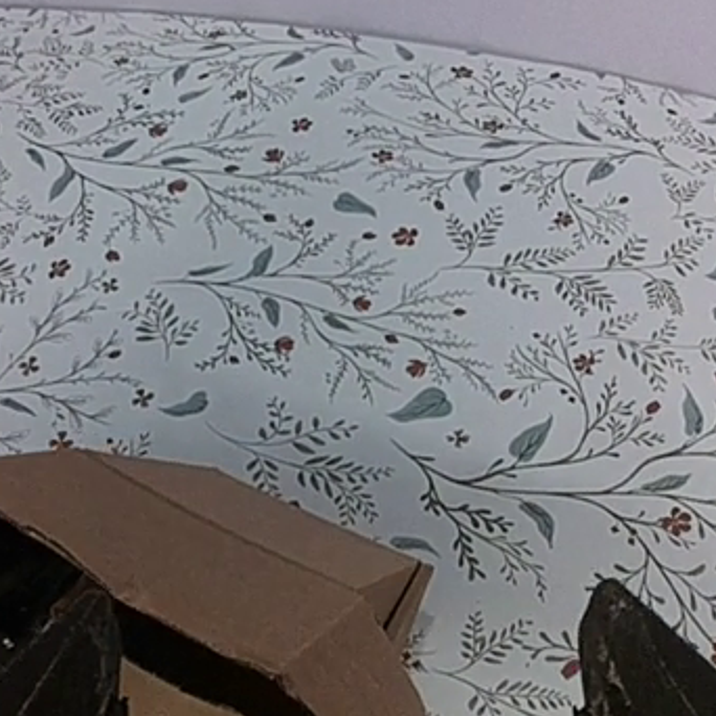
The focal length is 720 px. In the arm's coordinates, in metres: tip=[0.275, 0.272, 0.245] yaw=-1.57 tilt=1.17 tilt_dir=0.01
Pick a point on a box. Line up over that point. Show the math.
Box: at (264, 618)
Spot straight below the gripper: (357, 698)
Gap right in the image ≈ -0.021 m
Gap up in the image ≈ 0.017 m
Image right, in the arm's axes = (cos(yaw), sin(yaw)) = (cos(-1.57), sin(-1.57)) = (0.001, -1.000)
Image up, in the arm's axes = (-sin(yaw), cos(yaw)) = (1.000, 0.001)
Move = gap right × image right + gap up × image up = -0.021 × (0.001, -1.000) + 0.017 × (1.000, 0.001) = (0.017, 0.021) m
Target = tip + move = (0.275, 0.272) + (0.017, 0.021) = (0.292, 0.293) m
Distance to move = √(0.017² + 0.021²) = 0.027 m
Lined up before moving (within 0.02 m)? 0.027 ≥ 0.02, so no
